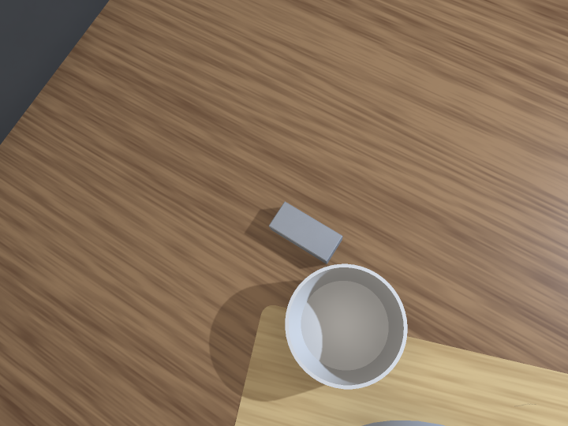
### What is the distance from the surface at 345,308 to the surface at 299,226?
~9.1 cm

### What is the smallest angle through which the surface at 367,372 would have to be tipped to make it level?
~81°

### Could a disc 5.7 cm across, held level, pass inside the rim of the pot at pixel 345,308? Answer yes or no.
yes

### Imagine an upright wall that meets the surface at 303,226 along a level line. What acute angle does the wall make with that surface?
~90°

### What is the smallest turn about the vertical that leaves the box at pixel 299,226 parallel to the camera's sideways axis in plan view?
~33°

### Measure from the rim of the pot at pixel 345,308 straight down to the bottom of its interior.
~5.0 cm

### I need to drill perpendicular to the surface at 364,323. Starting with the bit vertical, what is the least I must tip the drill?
~0°

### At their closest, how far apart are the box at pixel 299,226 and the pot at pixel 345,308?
~1.2 cm

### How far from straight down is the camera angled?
~16°

